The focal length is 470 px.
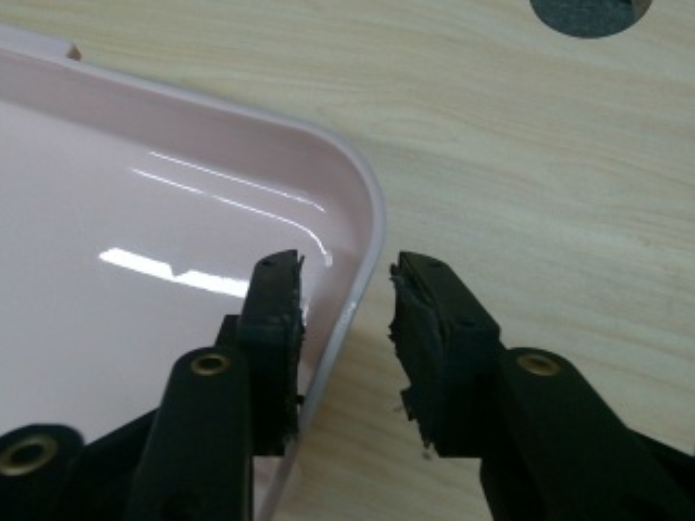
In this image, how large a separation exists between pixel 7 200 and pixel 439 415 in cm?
21.7

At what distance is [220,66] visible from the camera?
0.224 m

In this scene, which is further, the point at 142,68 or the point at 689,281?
the point at 142,68

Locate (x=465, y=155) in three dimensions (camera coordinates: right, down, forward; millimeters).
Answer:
(49, -44, 201)

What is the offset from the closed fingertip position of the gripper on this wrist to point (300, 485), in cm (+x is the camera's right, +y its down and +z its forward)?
(-1.7, 7.8, 6.7)

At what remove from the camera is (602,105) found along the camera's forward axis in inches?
7.88

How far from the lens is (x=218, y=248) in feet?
0.626

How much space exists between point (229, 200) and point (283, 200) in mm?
24

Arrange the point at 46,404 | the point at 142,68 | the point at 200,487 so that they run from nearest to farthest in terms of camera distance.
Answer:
the point at 200,487
the point at 46,404
the point at 142,68

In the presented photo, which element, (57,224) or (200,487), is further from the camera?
(57,224)

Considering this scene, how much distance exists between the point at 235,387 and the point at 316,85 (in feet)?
0.588

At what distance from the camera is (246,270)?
0.187 meters

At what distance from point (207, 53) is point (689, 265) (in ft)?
0.736

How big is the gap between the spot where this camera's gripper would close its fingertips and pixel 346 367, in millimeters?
82

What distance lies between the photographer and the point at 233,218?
0.633 ft

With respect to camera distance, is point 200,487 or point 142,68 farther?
point 142,68

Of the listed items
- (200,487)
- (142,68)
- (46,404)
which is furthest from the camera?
(142,68)

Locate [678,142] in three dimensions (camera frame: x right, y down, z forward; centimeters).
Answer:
(12.8, -4.6, 19.4)

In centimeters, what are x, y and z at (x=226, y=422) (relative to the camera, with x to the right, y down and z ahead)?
(-1.5, 2.1, 5.9)

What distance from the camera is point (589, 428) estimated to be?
61mm

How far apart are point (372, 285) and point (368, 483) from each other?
75mm

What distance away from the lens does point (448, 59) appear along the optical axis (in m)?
0.212

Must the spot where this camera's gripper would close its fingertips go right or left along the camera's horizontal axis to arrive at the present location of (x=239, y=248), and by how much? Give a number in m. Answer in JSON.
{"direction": "left", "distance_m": 0.043}

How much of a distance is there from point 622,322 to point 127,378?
0.189 meters

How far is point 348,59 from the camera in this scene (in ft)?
0.711

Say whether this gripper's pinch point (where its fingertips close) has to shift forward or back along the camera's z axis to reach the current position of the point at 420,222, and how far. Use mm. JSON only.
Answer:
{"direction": "forward", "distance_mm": 84}

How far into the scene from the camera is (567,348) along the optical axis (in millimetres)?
181
